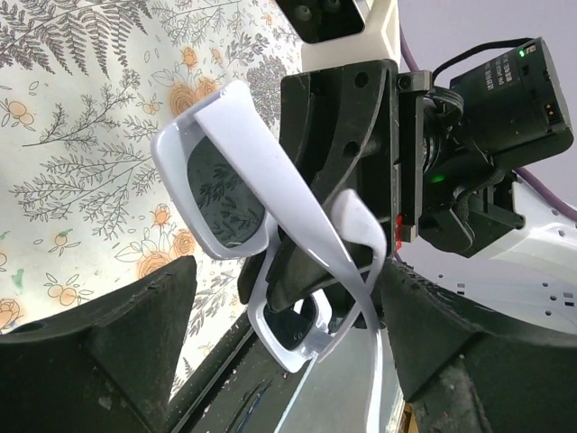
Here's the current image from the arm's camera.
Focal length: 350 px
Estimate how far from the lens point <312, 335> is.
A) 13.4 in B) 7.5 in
B

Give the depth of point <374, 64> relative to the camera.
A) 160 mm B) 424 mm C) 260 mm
A

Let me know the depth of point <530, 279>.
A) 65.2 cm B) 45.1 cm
A

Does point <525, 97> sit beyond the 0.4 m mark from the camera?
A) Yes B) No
B

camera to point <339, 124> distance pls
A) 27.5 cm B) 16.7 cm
B

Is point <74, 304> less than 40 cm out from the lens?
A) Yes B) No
A

